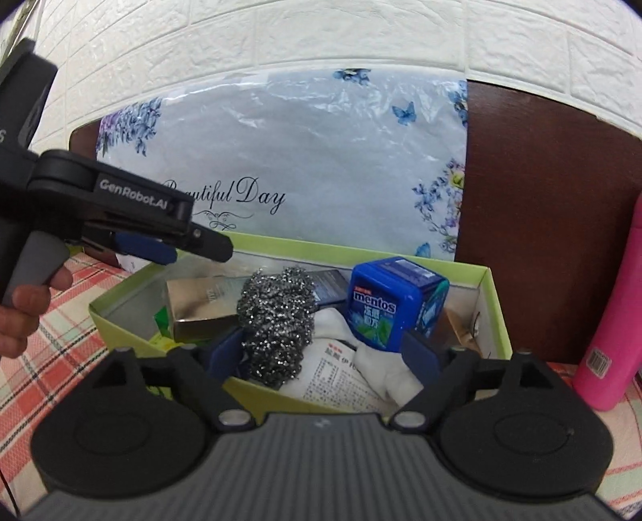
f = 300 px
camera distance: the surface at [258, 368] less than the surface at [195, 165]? Yes
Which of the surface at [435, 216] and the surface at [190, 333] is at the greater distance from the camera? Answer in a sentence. It would be the surface at [435, 216].
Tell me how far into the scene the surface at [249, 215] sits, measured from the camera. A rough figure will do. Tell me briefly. About 29 cm from the camera.
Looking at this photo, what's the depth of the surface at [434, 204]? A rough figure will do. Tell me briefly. Estimated at 23 cm.
